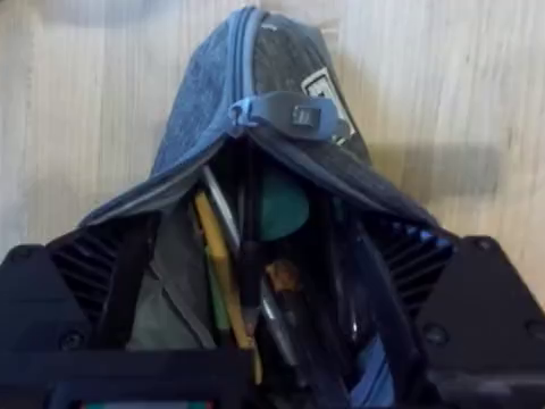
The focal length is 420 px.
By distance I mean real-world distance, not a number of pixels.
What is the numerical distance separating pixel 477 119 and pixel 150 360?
214 mm

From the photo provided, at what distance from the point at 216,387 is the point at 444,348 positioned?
0.060 m

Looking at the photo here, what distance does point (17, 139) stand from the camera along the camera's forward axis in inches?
10.04

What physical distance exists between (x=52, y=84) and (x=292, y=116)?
163mm

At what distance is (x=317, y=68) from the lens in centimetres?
21.7

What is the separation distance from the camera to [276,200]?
0.716ft

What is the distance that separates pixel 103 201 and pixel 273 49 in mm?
139

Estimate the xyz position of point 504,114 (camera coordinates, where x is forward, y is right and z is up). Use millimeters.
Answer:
(234, 127, 50)

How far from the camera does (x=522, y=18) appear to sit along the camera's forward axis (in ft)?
0.751

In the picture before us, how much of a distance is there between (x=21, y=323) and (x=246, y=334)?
0.406ft

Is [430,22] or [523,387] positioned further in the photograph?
[430,22]

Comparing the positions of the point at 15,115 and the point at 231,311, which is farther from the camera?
the point at 15,115

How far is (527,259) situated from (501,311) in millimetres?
143

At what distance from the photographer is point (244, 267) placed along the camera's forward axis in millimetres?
215

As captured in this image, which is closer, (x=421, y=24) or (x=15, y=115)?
(x=421, y=24)

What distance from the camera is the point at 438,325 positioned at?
118 mm

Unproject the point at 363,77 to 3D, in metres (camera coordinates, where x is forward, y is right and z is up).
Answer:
(0.237, 0.051, 0.072)

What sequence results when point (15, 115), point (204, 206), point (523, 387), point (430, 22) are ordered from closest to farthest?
point (523, 387)
point (204, 206)
point (430, 22)
point (15, 115)

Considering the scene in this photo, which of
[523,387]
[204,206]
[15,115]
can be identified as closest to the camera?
[523,387]

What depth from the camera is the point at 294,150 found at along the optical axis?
0.609 feet

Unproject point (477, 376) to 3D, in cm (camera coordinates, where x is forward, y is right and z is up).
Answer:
(10.5, 5.0, -4.2)

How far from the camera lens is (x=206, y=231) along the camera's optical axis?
8.38 inches

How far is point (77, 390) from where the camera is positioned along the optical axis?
94mm
